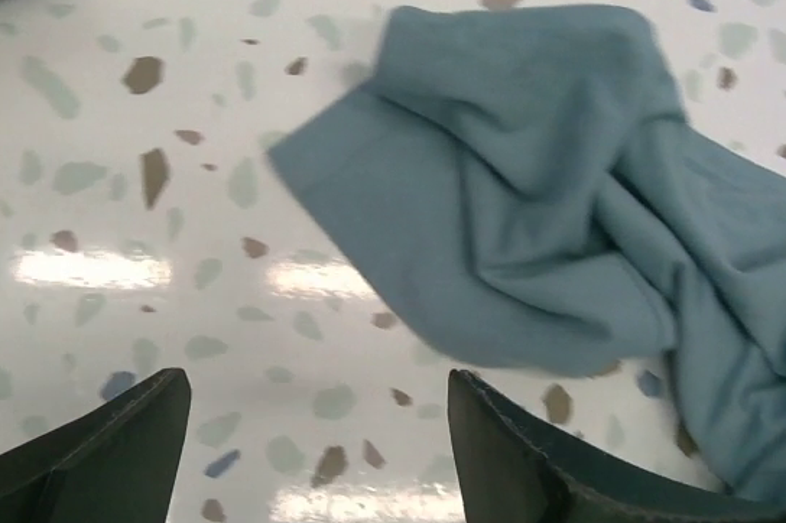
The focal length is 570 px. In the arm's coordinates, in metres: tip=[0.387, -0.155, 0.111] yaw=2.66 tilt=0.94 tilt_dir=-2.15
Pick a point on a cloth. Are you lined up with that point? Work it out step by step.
Cloth: at (516, 182)
Where the gripper would land, going straight down: (295, 366)
Offset right in the image ~ 0.095 m
Offset up in the image ~ 0.080 m
Image right, in the arm's axes = (cos(yaw), sin(yaw)) = (cos(2.66), sin(2.66)) = (-0.886, 0.463)
Image up, in the arm's axes = (-sin(yaw), cos(yaw)) = (-0.463, -0.886)
Move = offset right * image right + offset up * image up = 0.095 * (-0.886, 0.463) + 0.080 * (-0.463, -0.886) = (-0.121, -0.027) m
Goal = tip + move = (0.387, -0.155) + (-0.121, -0.027) = (0.266, -0.182) m
Length of the move = sqrt((-0.121)**2 + (-0.027)**2) = 0.124 m
Lined up (within 0.02 m)? 0.124 >= 0.02, so no
